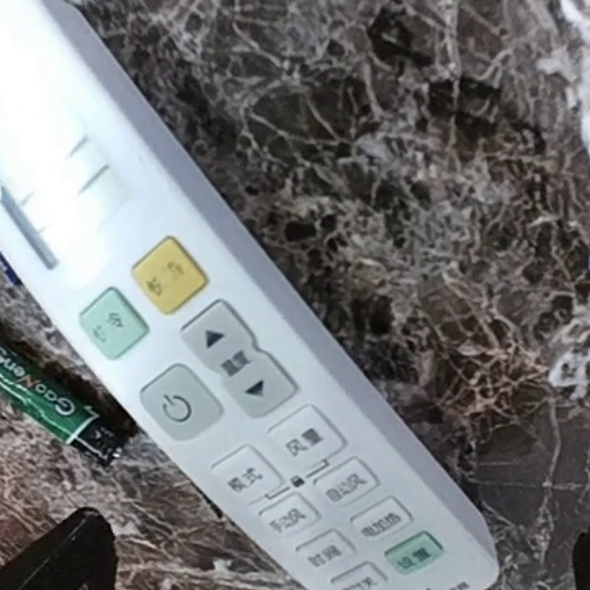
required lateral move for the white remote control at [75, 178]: left
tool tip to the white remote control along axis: 2 centimeters
